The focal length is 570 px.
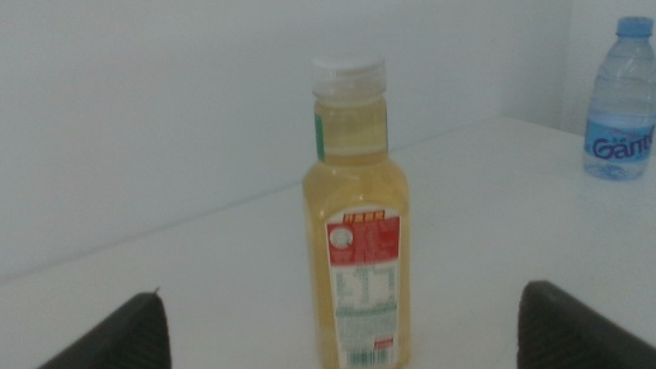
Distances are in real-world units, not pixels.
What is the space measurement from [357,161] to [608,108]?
37.4 centimetres

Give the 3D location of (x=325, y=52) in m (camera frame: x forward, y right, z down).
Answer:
(0.627, -0.003, -0.144)

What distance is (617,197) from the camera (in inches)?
22.69

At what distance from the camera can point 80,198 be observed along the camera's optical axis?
1.736 ft

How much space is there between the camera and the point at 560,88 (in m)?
0.891

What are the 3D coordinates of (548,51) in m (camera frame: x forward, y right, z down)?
(0.847, 0.323, -0.195)

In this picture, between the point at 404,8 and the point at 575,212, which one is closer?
the point at 575,212

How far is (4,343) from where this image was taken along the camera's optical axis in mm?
439

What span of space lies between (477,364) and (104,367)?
1.102 feet

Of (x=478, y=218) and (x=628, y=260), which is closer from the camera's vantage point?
(x=628, y=260)

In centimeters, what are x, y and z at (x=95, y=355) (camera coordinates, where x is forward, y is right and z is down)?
(9.0, -3.6, 2.7)

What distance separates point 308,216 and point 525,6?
0.604 meters

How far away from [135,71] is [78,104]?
57mm

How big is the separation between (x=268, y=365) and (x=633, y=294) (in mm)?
276

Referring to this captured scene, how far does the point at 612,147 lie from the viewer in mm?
584

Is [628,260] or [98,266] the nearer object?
[628,260]

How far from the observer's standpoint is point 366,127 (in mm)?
311

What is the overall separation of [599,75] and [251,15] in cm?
35.0

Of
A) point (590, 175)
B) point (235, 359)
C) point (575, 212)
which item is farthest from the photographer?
point (590, 175)

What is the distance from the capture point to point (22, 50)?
18.12 inches

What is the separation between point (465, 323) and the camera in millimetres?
422

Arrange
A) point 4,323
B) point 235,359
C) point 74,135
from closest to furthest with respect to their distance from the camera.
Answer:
1. point 235,359
2. point 4,323
3. point 74,135

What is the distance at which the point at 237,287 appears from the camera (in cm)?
49.0
